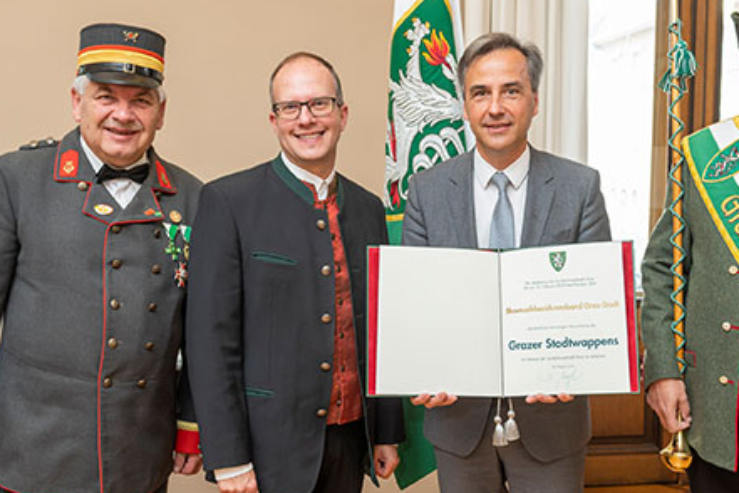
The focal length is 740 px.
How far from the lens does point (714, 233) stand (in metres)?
1.65

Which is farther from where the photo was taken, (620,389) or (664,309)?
(664,309)

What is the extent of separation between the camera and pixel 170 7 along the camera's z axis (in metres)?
3.01

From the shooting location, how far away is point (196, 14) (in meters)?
3.01

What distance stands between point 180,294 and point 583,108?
1.97 metres

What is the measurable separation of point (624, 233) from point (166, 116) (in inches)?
81.2

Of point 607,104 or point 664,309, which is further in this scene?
point 607,104

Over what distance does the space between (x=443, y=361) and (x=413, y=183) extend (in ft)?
1.51

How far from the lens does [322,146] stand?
165cm

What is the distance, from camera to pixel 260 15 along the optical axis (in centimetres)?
303

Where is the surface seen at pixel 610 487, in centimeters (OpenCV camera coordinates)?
(114, 114, 339)

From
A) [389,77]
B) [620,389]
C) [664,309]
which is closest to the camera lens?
[620,389]

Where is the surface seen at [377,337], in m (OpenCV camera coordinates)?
(0.02, 0.19, 1.50)

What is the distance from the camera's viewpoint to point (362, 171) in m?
3.08

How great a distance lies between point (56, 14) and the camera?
2.99 m

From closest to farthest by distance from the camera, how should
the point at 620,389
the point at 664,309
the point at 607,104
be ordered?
1. the point at 620,389
2. the point at 664,309
3. the point at 607,104

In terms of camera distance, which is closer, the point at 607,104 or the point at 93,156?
the point at 93,156

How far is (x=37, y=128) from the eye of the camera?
300 centimetres

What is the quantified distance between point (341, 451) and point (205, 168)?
1.70m

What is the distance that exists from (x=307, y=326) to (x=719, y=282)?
93cm

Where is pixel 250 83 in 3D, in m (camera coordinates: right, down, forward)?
(-0.47, -0.65, 3.04)

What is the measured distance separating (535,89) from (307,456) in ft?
3.16

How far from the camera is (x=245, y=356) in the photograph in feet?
5.33
